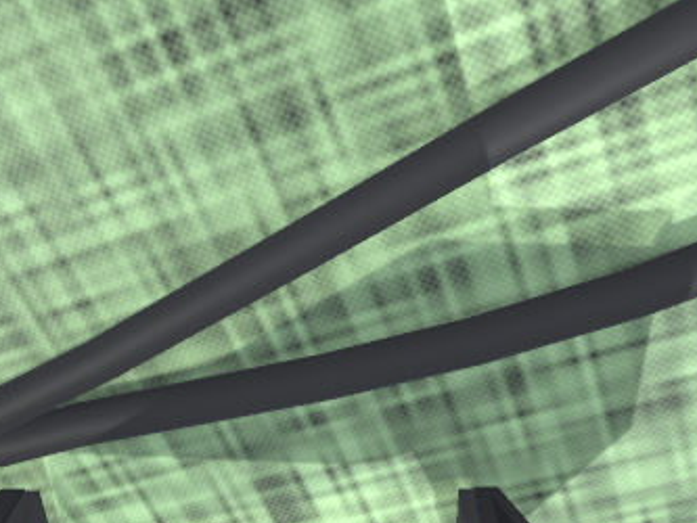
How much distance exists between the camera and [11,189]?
0.307 ft

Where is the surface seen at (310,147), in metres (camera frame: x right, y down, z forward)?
(-0.005, -0.015, 0.089)

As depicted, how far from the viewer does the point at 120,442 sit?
11.1 cm

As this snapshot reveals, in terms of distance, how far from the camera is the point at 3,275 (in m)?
0.099

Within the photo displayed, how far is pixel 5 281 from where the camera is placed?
10.0cm

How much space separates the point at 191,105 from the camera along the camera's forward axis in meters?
0.087

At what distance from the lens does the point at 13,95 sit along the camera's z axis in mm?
88

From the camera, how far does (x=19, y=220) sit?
0.313 ft

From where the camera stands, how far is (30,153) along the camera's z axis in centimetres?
9.1

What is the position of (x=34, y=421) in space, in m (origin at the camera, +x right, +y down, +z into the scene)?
(-0.047, 0.024, 0.104)

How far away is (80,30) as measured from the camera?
8.4cm
